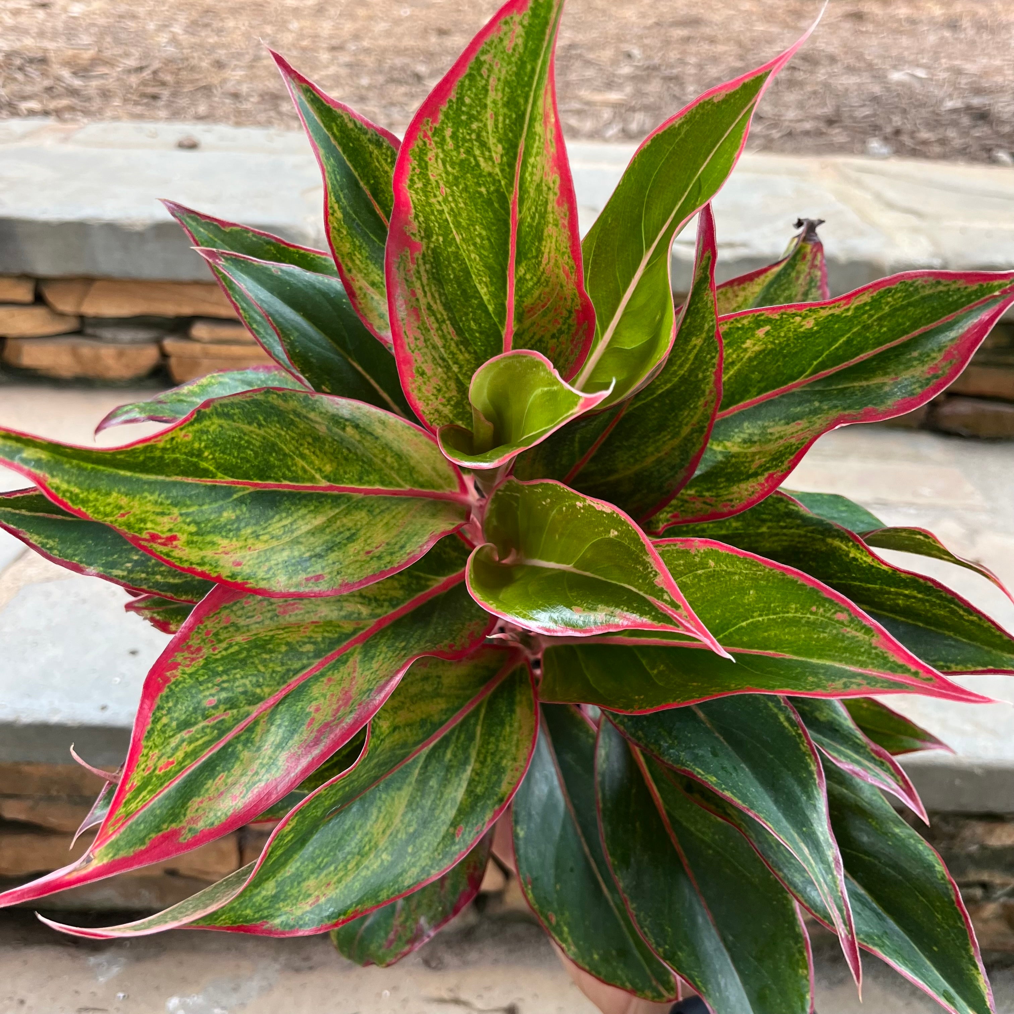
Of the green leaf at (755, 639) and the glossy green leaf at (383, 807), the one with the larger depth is the glossy green leaf.
